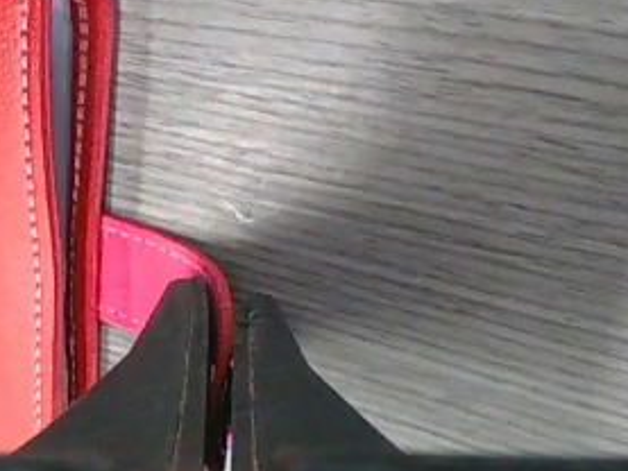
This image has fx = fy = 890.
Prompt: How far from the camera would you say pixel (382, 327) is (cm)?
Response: around 14.3 cm

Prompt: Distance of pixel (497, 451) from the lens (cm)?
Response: around 14.2 cm

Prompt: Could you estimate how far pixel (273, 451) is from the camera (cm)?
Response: around 8.1 cm

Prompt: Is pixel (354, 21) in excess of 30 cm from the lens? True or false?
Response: false

